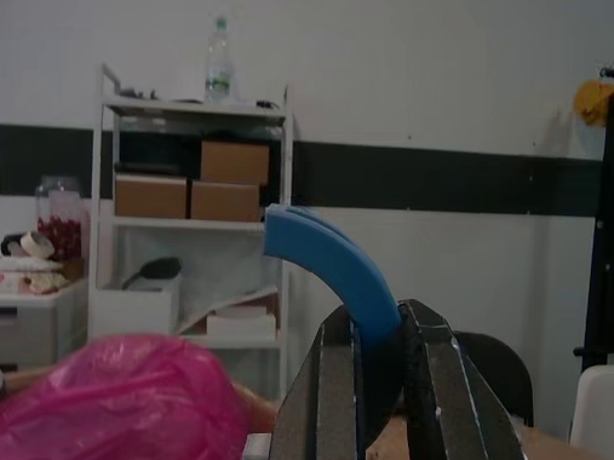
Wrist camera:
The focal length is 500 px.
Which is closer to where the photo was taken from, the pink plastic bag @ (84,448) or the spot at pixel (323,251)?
the spot at pixel (323,251)
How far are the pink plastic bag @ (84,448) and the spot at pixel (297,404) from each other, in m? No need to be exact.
0.15 metres
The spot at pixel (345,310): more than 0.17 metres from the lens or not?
no
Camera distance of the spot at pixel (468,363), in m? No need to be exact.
0.08 metres
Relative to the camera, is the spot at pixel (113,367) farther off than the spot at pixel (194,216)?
no
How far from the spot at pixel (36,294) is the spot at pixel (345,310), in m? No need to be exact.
1.21 metres
